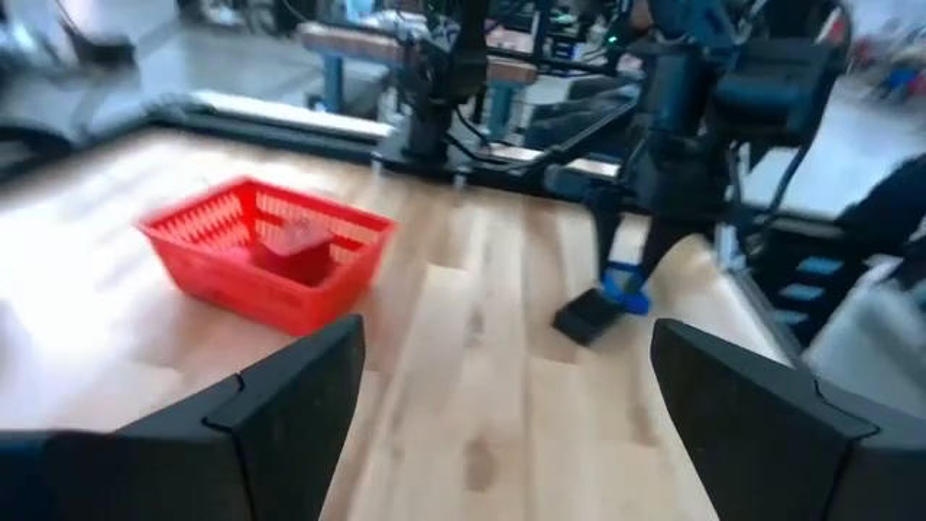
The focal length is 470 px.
- A cursor meant for the blue block at 634,301 was placed on the red block at 291,253 by mistake. Which direction, as seen in this photo, corrects it: left or right?
- right
- Pulling a string tight with the red block at 291,253 as the anchor and the blue block at 634,301 as the far end, which way does it stretch in the image, right or left?
- right
- Is the basket at 236,216 closer to the image's right edge than to its left edge?
- no
